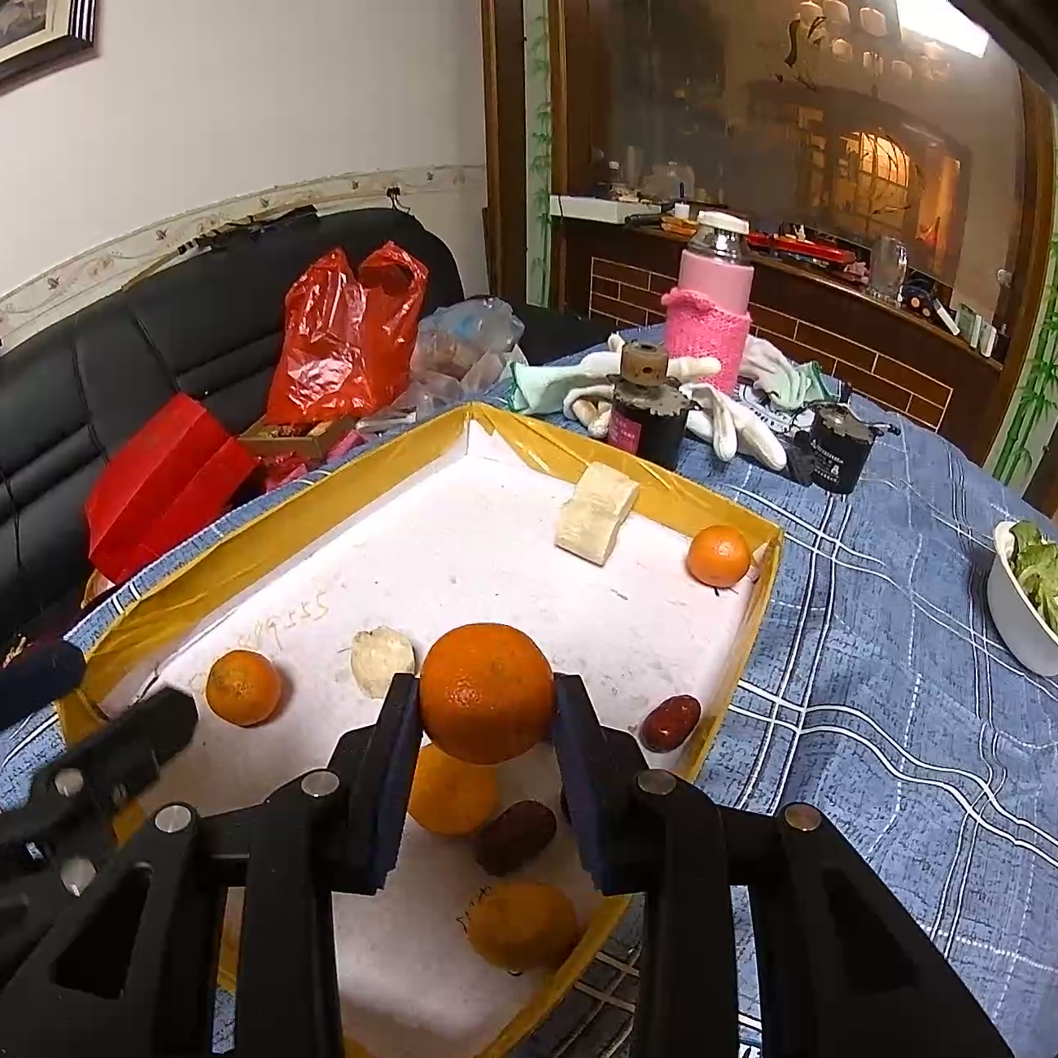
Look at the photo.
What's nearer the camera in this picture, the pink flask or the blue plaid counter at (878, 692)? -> the blue plaid counter
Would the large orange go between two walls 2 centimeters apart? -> nope
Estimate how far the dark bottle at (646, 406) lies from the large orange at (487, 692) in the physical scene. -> around 26.9 centimeters
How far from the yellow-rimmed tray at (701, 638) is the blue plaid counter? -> around 11.0 centimeters
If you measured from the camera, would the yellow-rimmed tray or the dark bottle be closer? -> the yellow-rimmed tray
